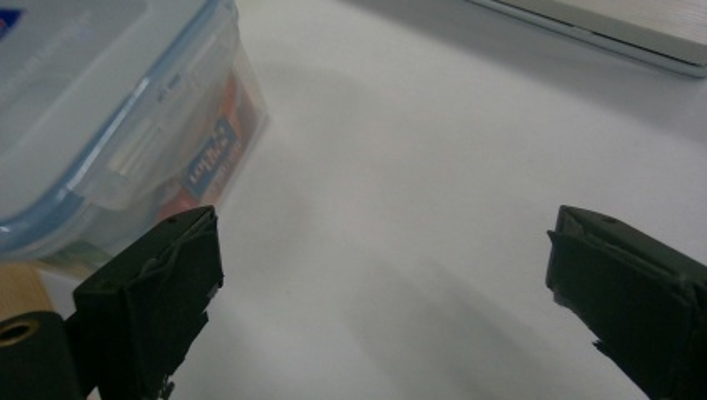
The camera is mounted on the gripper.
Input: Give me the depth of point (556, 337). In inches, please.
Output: Approximately 4.8 inches.
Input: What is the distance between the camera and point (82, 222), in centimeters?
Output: 9.7 centimeters.
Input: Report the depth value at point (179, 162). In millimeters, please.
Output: 128 millimeters.
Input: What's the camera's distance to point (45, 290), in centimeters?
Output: The camera is 15.5 centimeters from point (45, 290).
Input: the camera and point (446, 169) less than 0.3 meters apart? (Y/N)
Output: Y
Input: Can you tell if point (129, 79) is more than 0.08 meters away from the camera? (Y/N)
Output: Y
